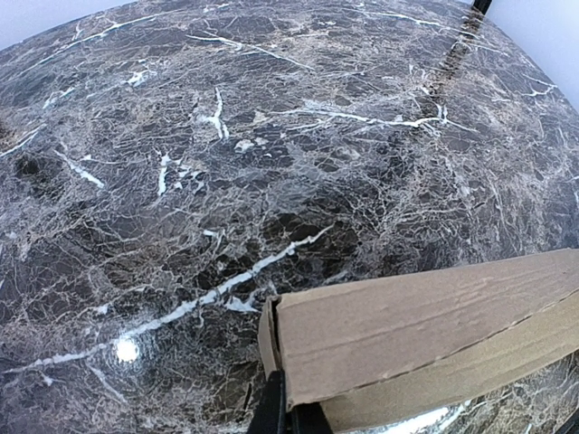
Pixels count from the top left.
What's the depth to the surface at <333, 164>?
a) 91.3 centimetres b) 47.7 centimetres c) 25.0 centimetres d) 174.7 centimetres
c)

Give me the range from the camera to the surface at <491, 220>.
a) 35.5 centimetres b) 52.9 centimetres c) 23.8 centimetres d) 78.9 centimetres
c)

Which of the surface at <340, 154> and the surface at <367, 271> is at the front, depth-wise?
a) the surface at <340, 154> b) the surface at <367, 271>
b)

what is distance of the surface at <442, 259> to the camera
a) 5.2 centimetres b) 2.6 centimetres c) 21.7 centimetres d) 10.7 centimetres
c)

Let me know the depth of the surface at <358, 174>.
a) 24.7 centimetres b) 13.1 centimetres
a)

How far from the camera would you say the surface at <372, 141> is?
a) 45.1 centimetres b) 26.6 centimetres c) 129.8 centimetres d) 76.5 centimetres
b)

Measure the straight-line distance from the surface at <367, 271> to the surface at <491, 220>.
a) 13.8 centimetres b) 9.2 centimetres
a)

